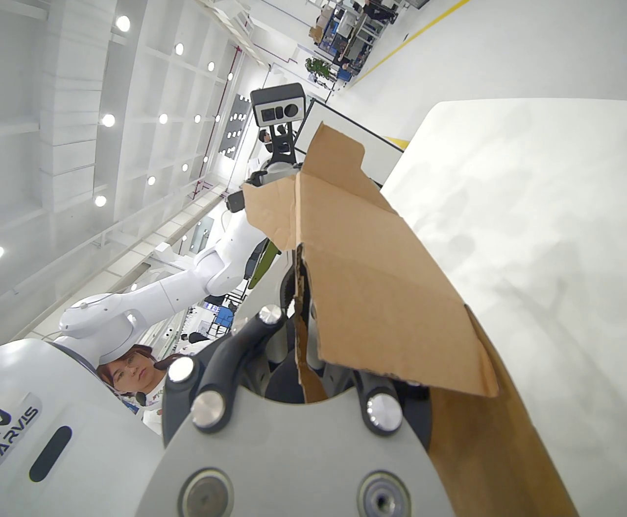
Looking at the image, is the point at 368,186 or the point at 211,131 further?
the point at 211,131

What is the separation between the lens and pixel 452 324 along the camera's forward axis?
0.090m

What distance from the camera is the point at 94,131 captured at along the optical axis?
11.618 feet

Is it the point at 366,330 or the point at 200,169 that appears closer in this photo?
the point at 366,330

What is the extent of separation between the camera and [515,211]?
0.246 meters

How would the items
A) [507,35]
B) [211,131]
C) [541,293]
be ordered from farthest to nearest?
[211,131], [507,35], [541,293]

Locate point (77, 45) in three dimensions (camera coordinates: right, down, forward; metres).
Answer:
(-3.217, -2.689, 2.784)

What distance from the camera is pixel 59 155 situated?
317.2 cm

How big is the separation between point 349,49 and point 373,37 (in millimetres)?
449

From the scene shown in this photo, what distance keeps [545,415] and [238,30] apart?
623.8cm

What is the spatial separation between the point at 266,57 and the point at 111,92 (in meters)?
3.528

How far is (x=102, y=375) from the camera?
743 millimetres

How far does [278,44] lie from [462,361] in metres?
6.747

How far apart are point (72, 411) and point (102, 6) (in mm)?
5059

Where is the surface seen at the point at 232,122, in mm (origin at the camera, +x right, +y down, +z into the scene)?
(-2014, -3063, 5895)

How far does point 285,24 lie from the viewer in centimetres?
411.3

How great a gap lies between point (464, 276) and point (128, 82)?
529.0 centimetres

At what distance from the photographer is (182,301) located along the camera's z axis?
524 millimetres

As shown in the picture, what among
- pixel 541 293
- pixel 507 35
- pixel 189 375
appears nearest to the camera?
pixel 189 375

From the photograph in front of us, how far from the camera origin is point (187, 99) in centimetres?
493.0

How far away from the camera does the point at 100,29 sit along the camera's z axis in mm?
2946

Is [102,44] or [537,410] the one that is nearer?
[537,410]

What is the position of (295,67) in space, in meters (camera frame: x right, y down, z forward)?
(-0.369, -4.030, 5.273)
